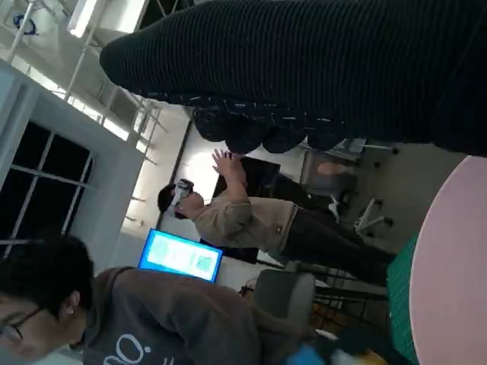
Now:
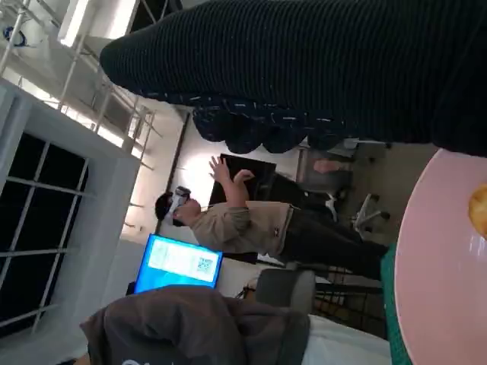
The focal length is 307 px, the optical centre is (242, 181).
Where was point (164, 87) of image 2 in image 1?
on the gripper
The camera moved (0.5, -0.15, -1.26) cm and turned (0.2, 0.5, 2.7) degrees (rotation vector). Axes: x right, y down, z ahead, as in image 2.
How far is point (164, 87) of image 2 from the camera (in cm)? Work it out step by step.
Same point in image 1: it moves with the camera, so can't triangulate
Estimated depth ≈ 9.3 cm
